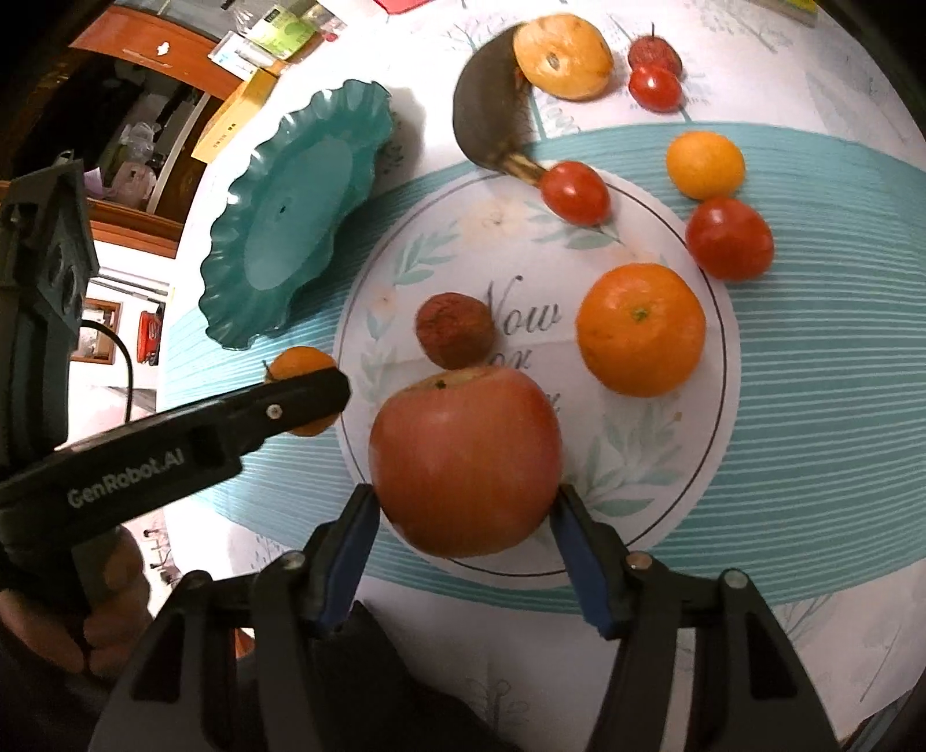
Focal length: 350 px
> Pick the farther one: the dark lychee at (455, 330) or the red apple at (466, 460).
the dark lychee
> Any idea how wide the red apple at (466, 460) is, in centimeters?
5.9cm
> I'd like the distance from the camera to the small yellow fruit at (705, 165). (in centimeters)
9.0cm
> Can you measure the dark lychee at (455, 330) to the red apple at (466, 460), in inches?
2.4in
